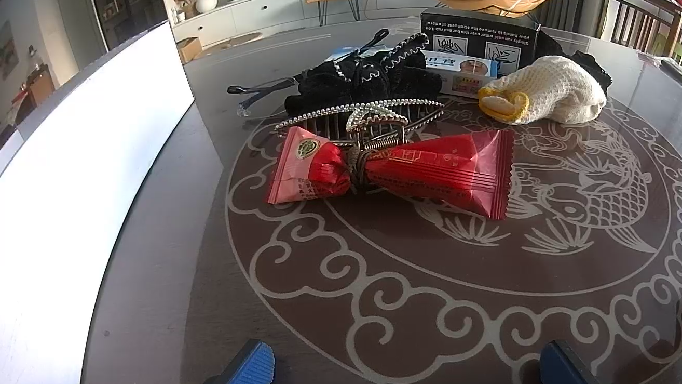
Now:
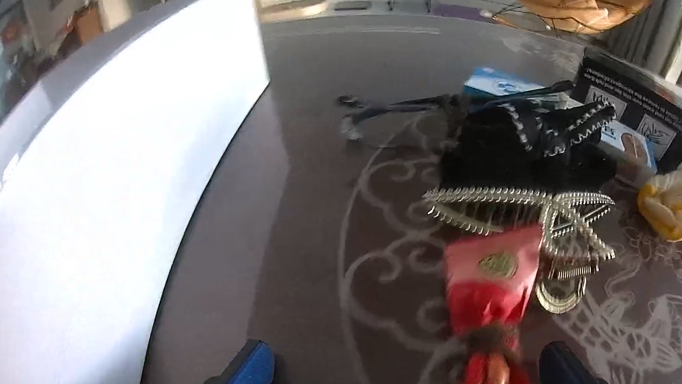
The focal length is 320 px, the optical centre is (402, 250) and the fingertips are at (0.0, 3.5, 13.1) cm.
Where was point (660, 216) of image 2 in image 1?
[496, 107]
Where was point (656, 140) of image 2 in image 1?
[504, 59]
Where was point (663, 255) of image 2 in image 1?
[511, 138]
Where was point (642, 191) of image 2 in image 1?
[480, 95]
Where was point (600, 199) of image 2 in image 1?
[419, 102]
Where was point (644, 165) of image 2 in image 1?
[483, 77]
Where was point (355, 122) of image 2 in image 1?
[246, 106]
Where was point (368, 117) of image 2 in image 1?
[257, 99]
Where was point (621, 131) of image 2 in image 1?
[461, 60]
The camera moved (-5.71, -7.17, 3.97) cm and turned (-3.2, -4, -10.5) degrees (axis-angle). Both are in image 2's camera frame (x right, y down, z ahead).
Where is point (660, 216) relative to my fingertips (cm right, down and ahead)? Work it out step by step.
Match in image 1: (496, 107)
Lens distortion: too large to triangulate
Depth ≈ 14.0 cm
Right of the camera ≈ 15.0 cm
Down from the camera ≈ -1.9 cm
Offset = (right, down, depth) - fingertips = (15.0, -1.9, 14.0) - (0.0, 3.5, 13.1) = (15.0, -5.4, 0.9) cm
Between the fingers? no
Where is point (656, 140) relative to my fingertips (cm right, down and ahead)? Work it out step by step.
Match in image 1: (504, 59)
Lens distortion: too large to triangulate
Depth ≈ 17.0 cm
Right of the camera ≈ 18.8 cm
Down from the camera ≈ -8.2 cm
Offset = (right, down, depth) - fingertips = (18.8, -8.2, 17.0) - (0.0, 3.5, 13.1) = (18.8, -11.7, 3.9) cm
Between the fingers? no
